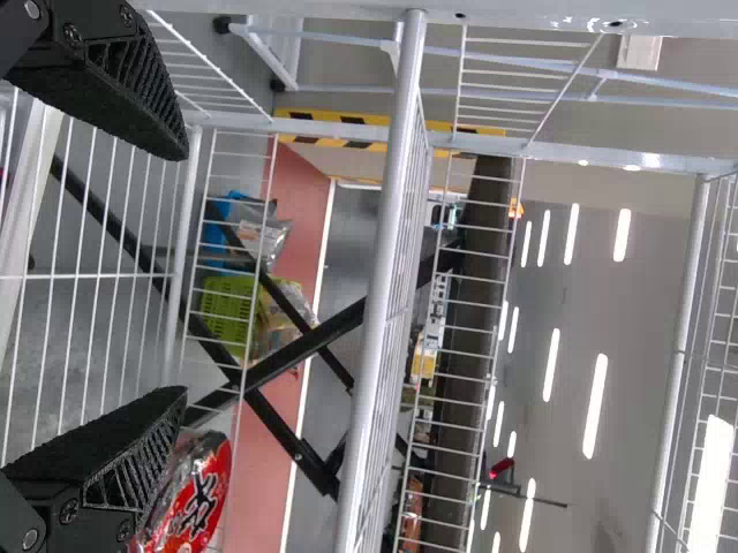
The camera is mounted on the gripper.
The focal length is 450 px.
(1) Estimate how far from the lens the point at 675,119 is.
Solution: Approximately 1.35 metres
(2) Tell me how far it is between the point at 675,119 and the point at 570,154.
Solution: Approximately 1.20 metres
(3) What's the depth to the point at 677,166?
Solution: Approximately 0.44 metres
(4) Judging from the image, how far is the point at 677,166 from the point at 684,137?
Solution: Approximately 1.15 metres
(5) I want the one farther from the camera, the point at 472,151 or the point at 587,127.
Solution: The point at 587,127
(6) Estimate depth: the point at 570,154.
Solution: Approximately 0.45 metres
